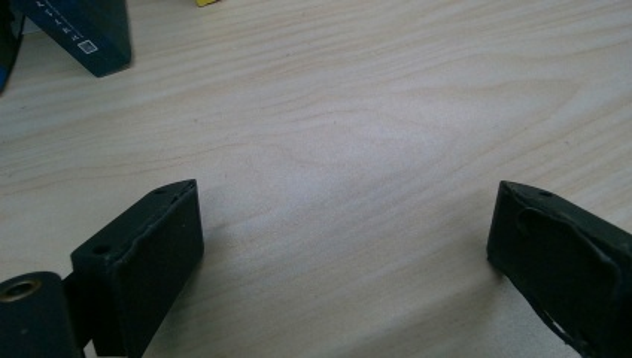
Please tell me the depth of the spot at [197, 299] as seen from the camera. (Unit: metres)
0.092 metres
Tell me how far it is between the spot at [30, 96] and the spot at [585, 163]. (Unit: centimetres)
20.9 centimetres
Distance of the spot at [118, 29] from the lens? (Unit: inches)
5.3 inches
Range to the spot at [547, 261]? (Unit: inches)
2.6 inches
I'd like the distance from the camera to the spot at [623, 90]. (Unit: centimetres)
12.5 centimetres
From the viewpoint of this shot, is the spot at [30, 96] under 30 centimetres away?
Yes
